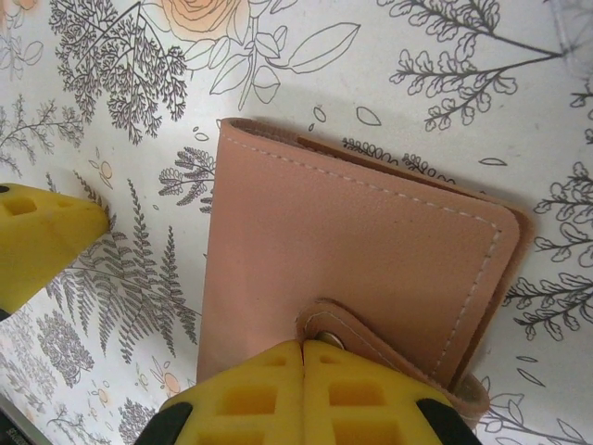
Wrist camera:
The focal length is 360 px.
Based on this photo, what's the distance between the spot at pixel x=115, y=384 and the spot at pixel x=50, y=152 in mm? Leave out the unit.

129

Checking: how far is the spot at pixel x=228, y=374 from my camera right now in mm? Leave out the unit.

73

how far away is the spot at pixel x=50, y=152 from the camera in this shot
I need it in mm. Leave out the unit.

177

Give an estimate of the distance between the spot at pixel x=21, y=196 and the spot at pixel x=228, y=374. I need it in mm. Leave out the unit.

130

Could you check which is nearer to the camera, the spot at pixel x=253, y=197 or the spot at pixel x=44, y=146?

spot at pixel x=253, y=197

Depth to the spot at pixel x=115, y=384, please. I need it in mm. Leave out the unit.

201

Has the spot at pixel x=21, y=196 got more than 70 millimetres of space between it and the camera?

Yes

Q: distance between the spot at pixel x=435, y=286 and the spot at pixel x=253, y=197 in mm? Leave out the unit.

47

